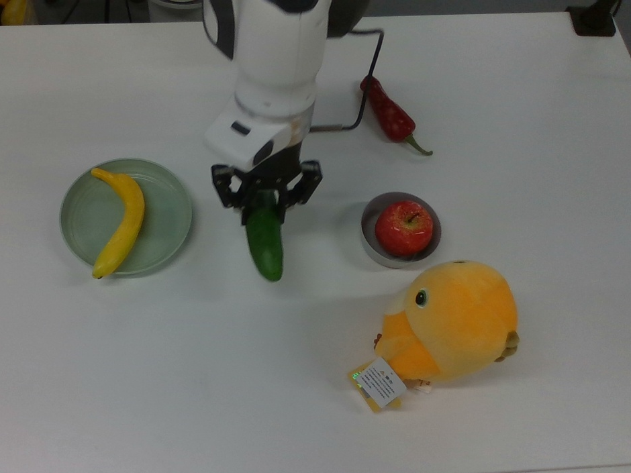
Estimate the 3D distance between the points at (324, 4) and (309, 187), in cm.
26.6
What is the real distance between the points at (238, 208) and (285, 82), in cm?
24.7
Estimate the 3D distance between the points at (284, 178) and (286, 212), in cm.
7.7
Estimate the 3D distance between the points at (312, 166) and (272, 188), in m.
0.057
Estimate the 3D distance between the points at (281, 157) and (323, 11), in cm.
17.8
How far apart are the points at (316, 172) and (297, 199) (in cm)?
5.3
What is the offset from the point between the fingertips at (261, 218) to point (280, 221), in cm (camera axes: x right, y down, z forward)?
2.5, 0.4, -1.1
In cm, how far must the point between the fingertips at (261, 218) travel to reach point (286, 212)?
3.9
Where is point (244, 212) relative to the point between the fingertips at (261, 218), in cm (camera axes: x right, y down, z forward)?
-2.5, -0.7, -3.1
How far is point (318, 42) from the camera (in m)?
0.556
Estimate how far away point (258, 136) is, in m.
0.618
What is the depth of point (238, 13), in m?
0.569
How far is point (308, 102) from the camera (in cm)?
61.7
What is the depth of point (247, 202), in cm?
77.5
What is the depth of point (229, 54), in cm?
62.2
